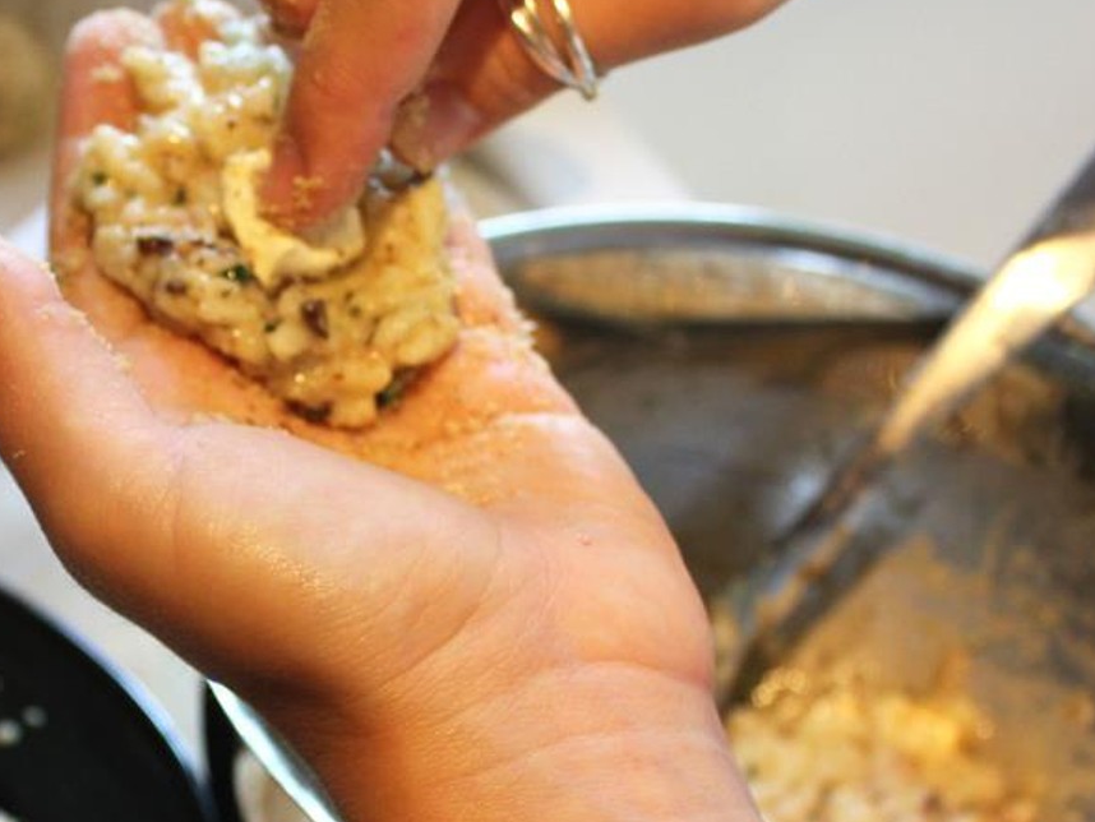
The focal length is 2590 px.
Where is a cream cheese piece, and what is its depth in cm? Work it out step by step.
Pixel: (282, 243)
Opposite edges: (220, 180), (342, 268)
Apparent size = √((342 − 220)² + (268 − 180)²) = 150 px
Real size ≈ 2.0 cm
Depth = focal length × real size ÷ apparent size = 2590 × 2.0 ÷ 150 = 34.5 cm
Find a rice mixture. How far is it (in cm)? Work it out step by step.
Pixel: (252, 264)
Opposite edges: (123, 56), (402, 387)
Apparent size = √((402 − 123)² + (387 − 56)²) = 433 px
Real size ≈ 5.9 cm
Depth = focal length × real size ÷ apparent size = 2590 × 5.9 ÷ 433 = 35.3 cm
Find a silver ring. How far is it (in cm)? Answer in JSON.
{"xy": [545, 18], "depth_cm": 34.5}
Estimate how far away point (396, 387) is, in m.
0.356
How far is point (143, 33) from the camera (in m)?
0.376
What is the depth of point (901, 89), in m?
0.589
